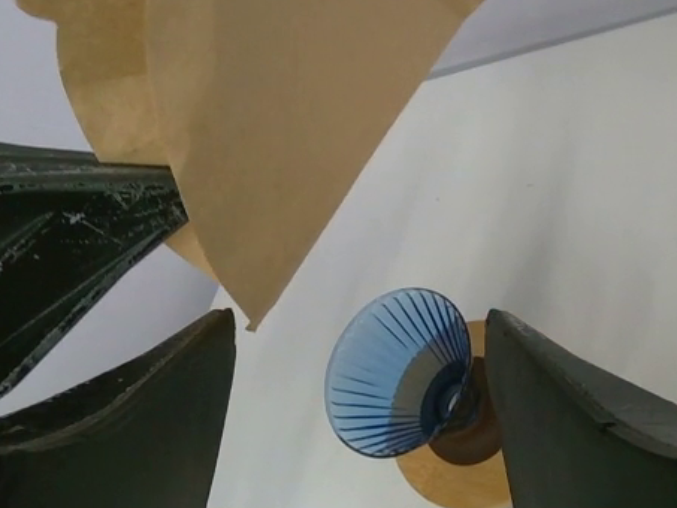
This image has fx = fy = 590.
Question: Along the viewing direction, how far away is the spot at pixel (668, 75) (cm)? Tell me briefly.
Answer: The depth of the spot at pixel (668, 75) is 49.3 centimetres.

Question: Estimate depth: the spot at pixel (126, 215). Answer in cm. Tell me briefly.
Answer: From the viewpoint of this photo, the spot at pixel (126, 215) is 14.9 centimetres away.

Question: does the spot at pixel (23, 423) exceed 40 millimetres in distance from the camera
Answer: yes

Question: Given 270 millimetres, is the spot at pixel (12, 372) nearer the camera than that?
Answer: yes

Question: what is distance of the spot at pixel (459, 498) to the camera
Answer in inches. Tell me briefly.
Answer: From the lens, the spot at pixel (459, 498) is about 13.1 inches away.

